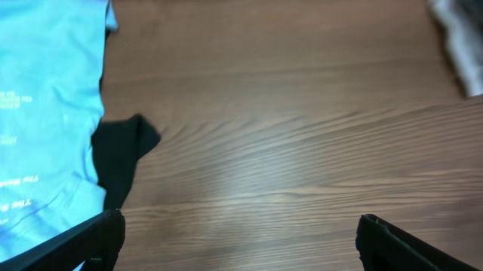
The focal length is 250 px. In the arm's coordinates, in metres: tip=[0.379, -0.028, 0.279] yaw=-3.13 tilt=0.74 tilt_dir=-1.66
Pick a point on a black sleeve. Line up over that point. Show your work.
Black sleeve: pixel (121, 153)
Where the gripper would land: (222, 210)
Offset right in the picture ≈ -0.150 m
Offset up in the picture ≈ 0.079 m
Picture right, in the arm's axes = (cos(yaw), sin(yaw)) = (cos(-3.13), sin(-3.13)) = (-1.000, -0.012)
Picture up, in the arm's axes = (-sin(yaw), cos(yaw)) = (0.012, -1.000)
Move = offset right · picture right + offset up · picture up = -0.150 · (-1.000, -0.012) + 0.079 · (0.012, -1.000) = (0.151, -0.077) m
Target = tip + move = (0.379, -0.028) + (0.151, -0.077) = (0.530, -0.105) m
Length of the move = √(0.151² + (-0.077)²) = 0.169 m
Already lined up (within 0.02 m)? 0.169 ≥ 0.02, so no
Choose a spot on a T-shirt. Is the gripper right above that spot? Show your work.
T-shirt: pixel (45, 90)
Where the gripper would land: (222, 210)
Offset right in the picture ≈ -0.277 m
Offset up in the picture ≈ 0.172 m
Picture right, in the arm's axes = (cos(yaw), sin(yaw)) = (cos(-3.13), sin(-3.13)) = (-1.000, -0.012)
Picture up, in the arm's axes = (-sin(yaw), cos(yaw)) = (0.012, -1.000)
Move = offset right · picture right + offset up · picture up = -0.277 · (-1.000, -0.012) + 0.172 · (0.012, -1.000) = (0.279, -0.169) m
Target = tip + move = (0.379, -0.028) + (0.279, -0.169) = (0.658, -0.197) m
Length of the move = √(0.279² + (-0.169)²) = 0.326 m
Lined up (within 0.02 m)? 0.326 ≥ 0.02, so no
